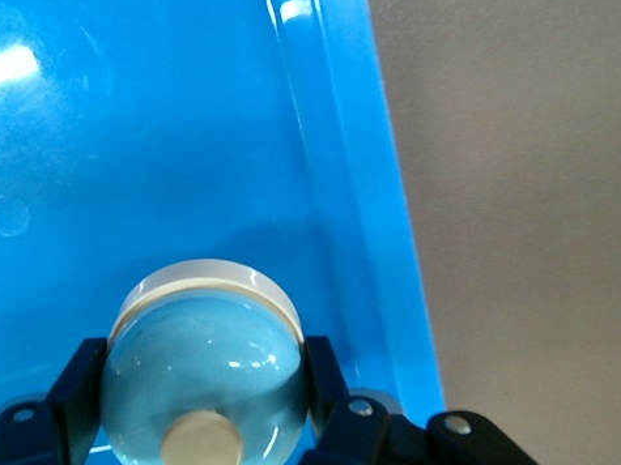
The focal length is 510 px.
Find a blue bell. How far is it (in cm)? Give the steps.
Location: (203, 383)
Opposite edges: (103, 372), (305, 372)
Apparent size = 305 - 103 = 202 px
Actual size ≈ 5.4 cm
Distance = focal length · actual size / apparent size = 510 · 5.4 / 202 = 13.6 cm
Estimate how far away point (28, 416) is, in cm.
11.1
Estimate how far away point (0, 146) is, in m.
0.182
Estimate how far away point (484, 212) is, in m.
0.183
